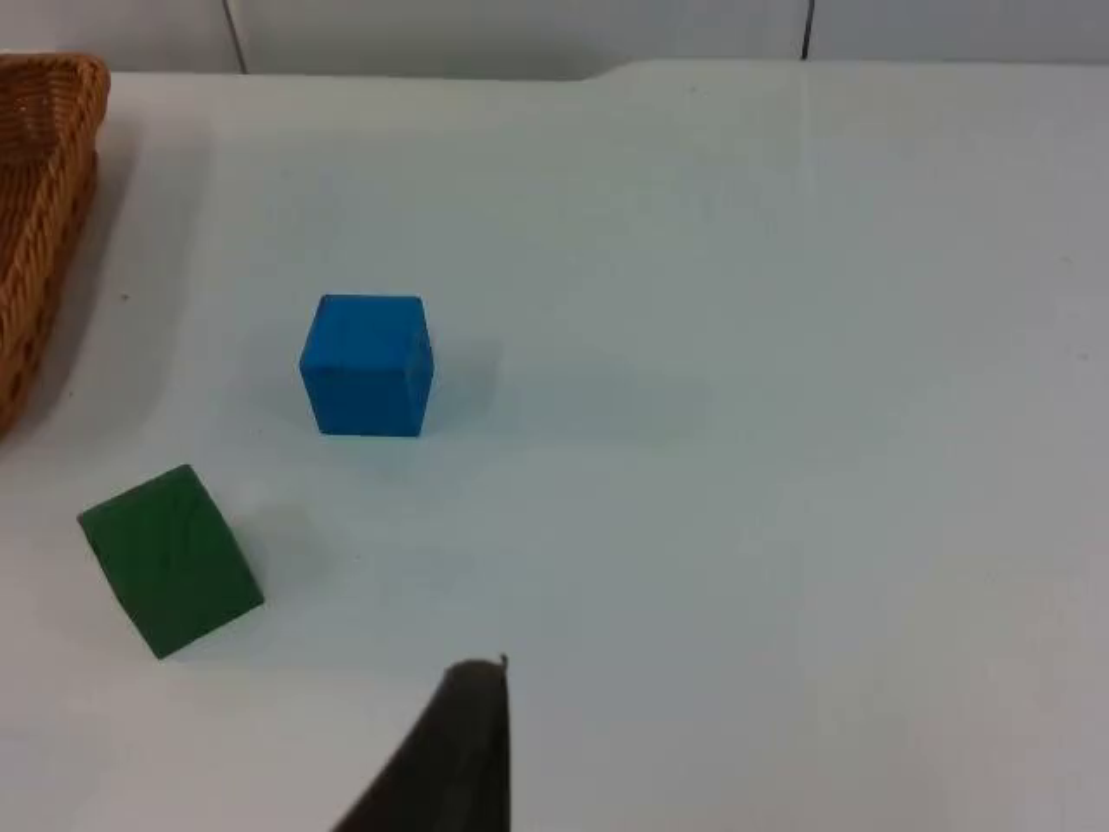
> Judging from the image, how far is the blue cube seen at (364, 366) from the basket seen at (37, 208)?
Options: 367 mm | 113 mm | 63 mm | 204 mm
204 mm
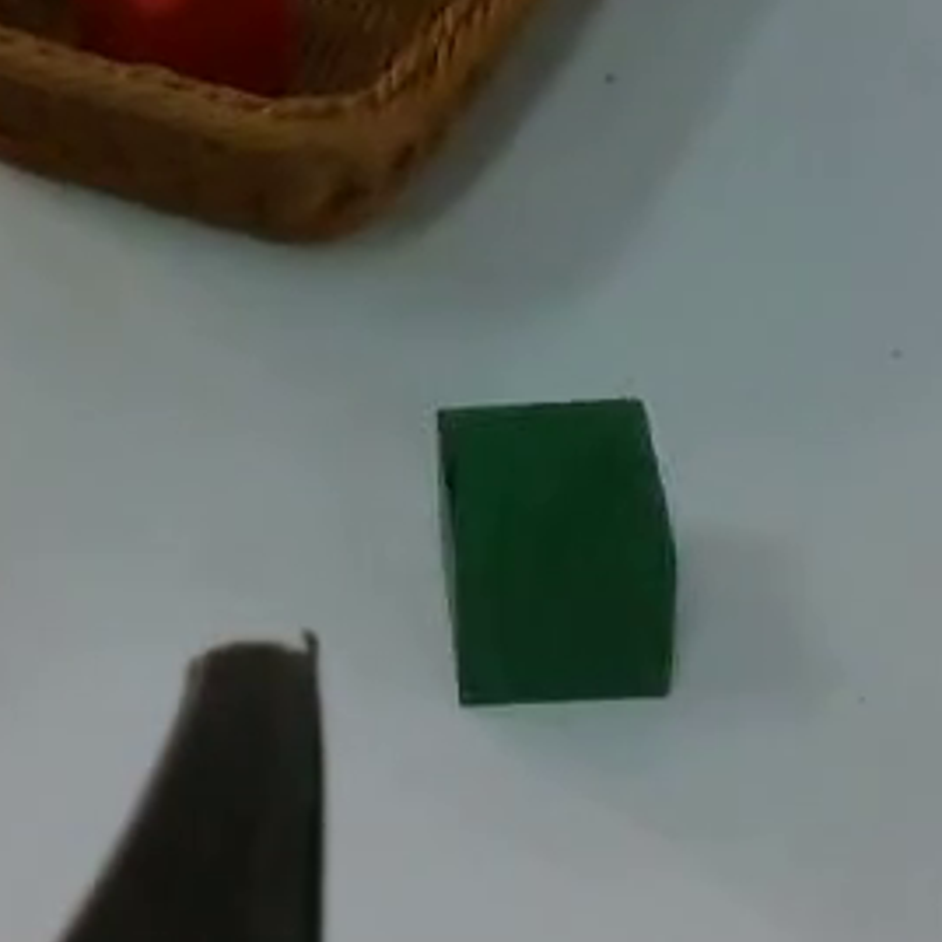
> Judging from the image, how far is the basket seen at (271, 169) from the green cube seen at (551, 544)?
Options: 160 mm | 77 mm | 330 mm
160 mm
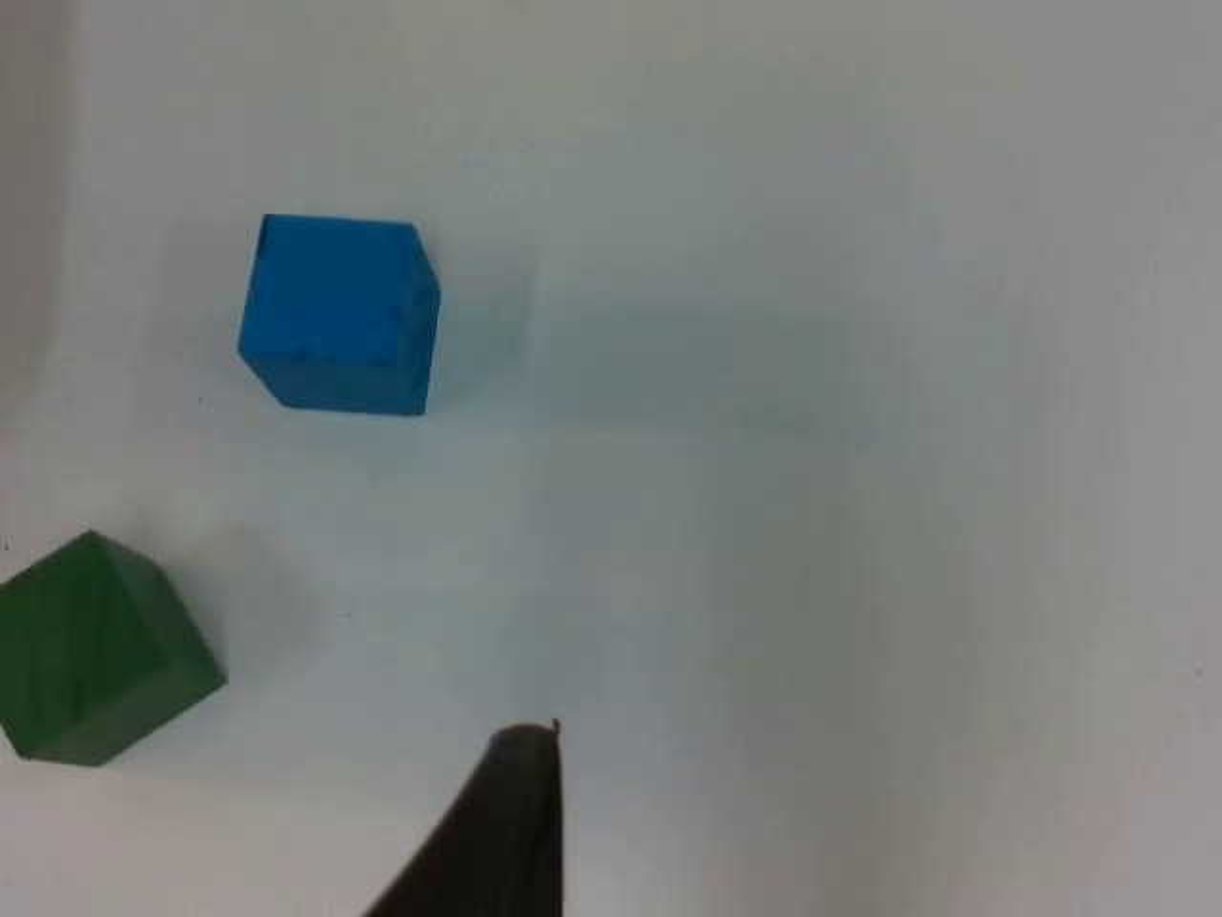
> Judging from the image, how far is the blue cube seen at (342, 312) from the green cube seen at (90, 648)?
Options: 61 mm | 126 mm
126 mm
